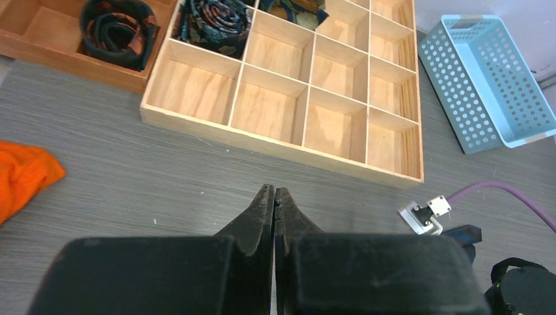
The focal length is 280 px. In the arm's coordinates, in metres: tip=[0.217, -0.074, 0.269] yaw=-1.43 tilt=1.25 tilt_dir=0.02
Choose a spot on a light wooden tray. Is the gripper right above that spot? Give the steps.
Light wooden tray: pixel (340, 102)
Going straight down, the gripper lands at: (210, 237)
Error right in the image ≈ 0.192 m
Error up in the image ≈ 0.219 m
Image right, in the arm's axes = (cos(yaw), sin(yaw)) = (cos(-1.43), sin(-1.43)) = (0.140, -0.990)
Image up, in the arm's axes = (-sin(yaw), cos(yaw)) = (0.990, 0.140)
Move = error right × image right + error up × image up = 0.192 × (0.140, -0.990) + 0.219 × (0.990, 0.140) = (0.244, -0.159) m
Target = tip + move = (0.217, -0.074) + (0.244, -0.159) = (0.461, -0.233) m
Length of the move = √(0.244² + (-0.159)²) = 0.291 m
Lined up (within 0.02 m)? 0.291 ≥ 0.02, so no
